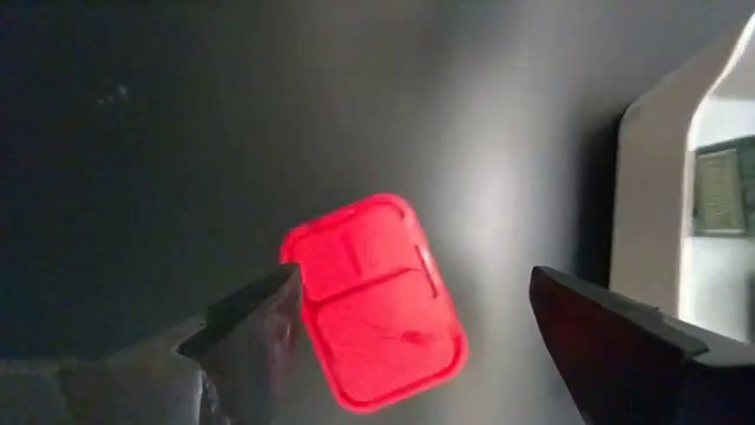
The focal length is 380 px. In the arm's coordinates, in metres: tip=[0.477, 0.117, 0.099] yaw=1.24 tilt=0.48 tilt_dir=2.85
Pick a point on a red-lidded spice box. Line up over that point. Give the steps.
Red-lidded spice box: pixel (372, 300)
Spot straight below the gripper: (414, 277)
Offset right in the picture ≈ -0.014 m
Offset up in the picture ≈ -0.007 m
Picture right, in the arm's axes = (cos(yaw), sin(yaw)) = (cos(1.24), sin(1.24)) = (0.325, 0.946)
Picture up, in the arm's axes = (-sin(yaw), cos(yaw)) = (-0.946, 0.325)
Move = offset right × picture right + offset up × picture up = -0.014 × (0.325, 0.946) + (-0.007) × (-0.946, 0.325) = (0.002, -0.016) m
Goal = tip + move = (0.477, 0.117) + (0.002, -0.016) = (0.479, 0.101) m
Length of the move = √(0.002² + (-0.016)²) = 0.016 m
Lined up already (within 0.02 m)? 0.016 < 0.02, so yes
